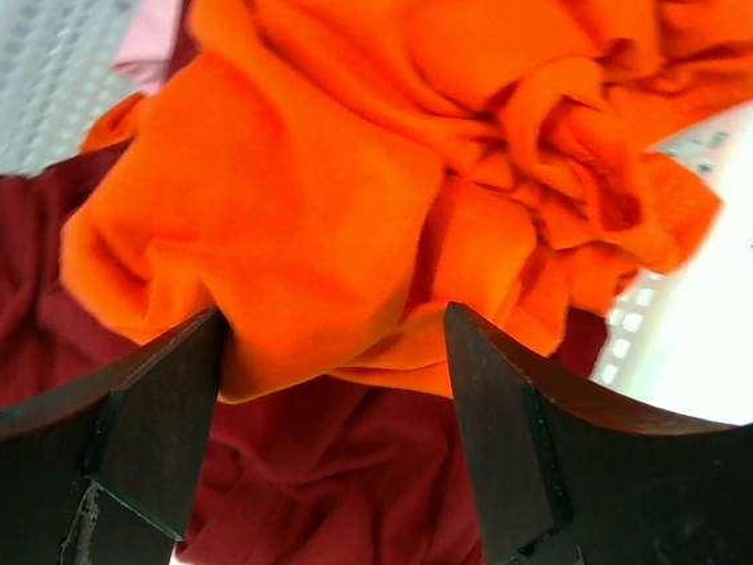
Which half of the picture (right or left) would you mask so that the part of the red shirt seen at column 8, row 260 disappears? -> Left
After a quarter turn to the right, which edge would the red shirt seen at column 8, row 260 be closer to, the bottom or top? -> Top
